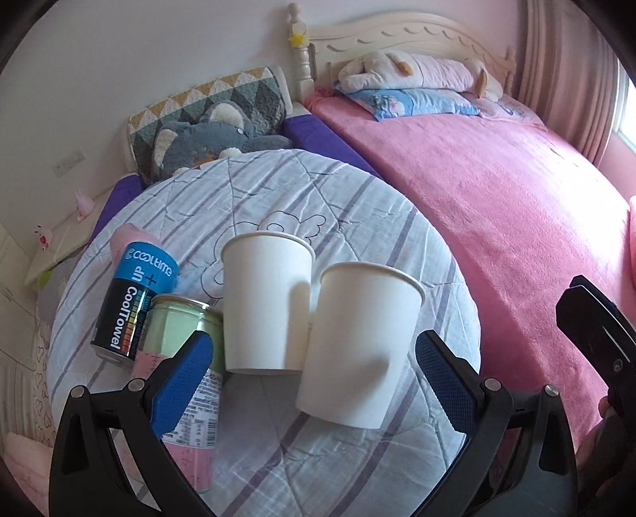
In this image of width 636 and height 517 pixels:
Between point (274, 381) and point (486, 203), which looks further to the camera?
point (486, 203)

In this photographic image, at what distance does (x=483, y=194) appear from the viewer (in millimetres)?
494

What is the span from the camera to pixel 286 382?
16.7 cm

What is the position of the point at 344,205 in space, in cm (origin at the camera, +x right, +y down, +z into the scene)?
(3.7, -6.5, 27.8)

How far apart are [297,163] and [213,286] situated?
220 millimetres

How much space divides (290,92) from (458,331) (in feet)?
3.969

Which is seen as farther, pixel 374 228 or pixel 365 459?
pixel 374 228

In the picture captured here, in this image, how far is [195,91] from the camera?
2.490 feet

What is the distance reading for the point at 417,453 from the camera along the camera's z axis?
0.392 feet

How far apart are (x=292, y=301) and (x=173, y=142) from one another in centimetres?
88.4

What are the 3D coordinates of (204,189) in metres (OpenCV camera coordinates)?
(-0.165, -0.110, 0.336)

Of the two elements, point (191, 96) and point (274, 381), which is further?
point (191, 96)

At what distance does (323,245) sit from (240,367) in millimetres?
149

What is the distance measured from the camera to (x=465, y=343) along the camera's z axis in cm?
16.9

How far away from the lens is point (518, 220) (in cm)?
43.2

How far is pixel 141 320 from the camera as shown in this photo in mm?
165

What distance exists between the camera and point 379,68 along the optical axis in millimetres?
774
